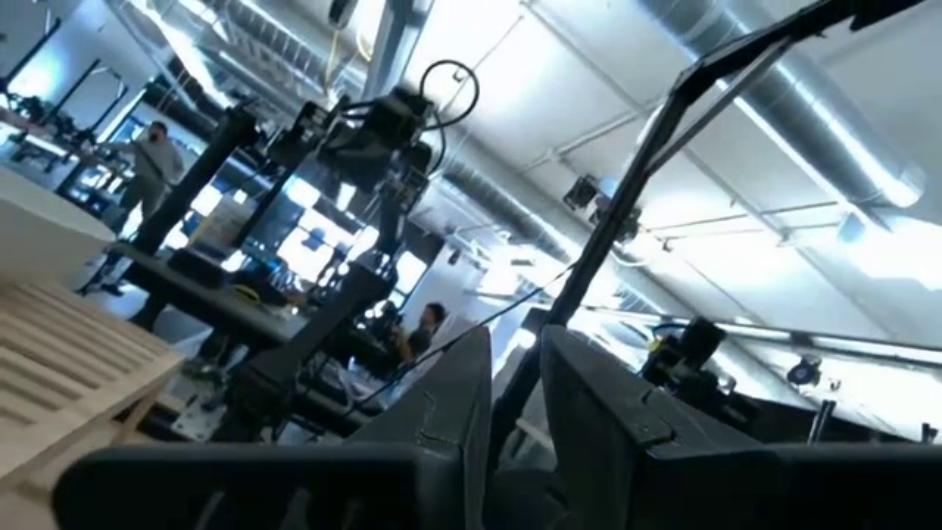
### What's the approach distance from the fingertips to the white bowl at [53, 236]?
0.254 m

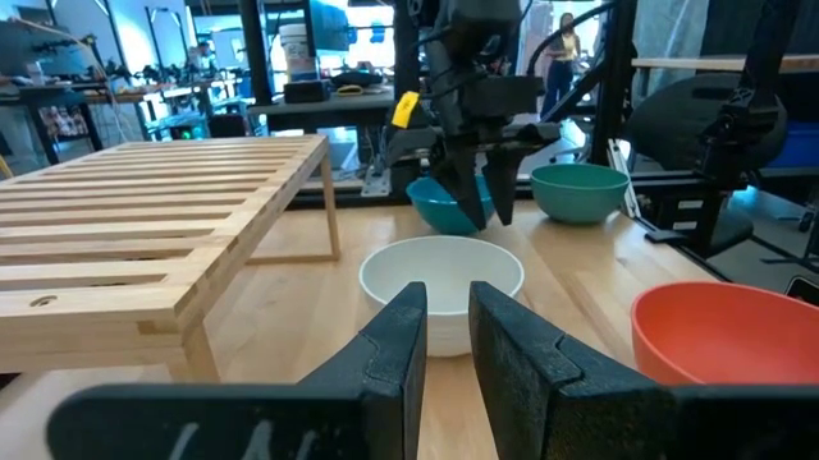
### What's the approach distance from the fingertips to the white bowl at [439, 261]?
0.317 m

